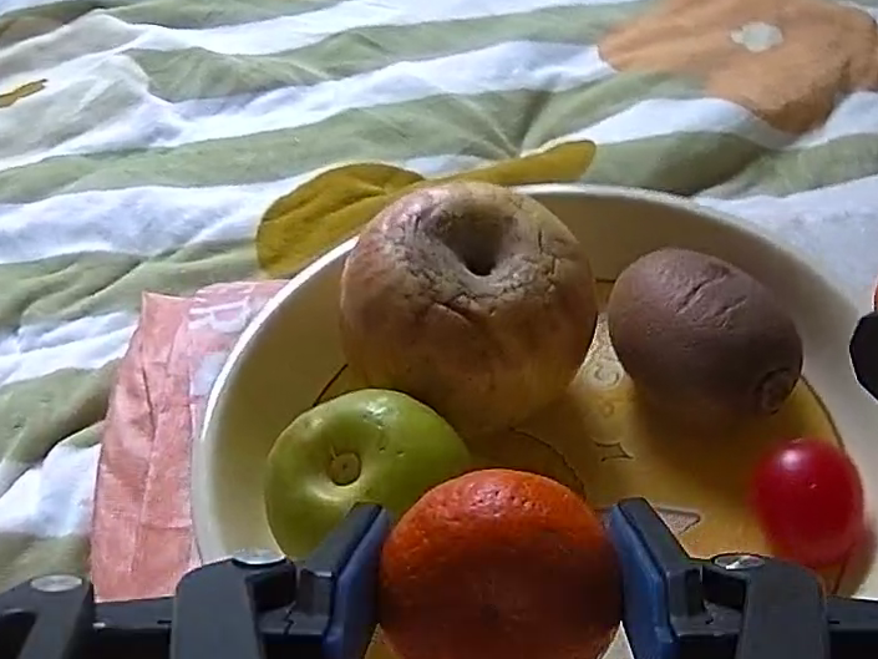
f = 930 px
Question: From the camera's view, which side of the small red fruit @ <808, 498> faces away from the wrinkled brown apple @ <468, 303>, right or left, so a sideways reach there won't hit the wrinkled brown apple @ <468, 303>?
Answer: Right

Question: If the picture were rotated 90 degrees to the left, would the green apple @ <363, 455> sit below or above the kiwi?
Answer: Below

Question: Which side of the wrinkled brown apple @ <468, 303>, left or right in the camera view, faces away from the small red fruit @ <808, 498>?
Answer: Left

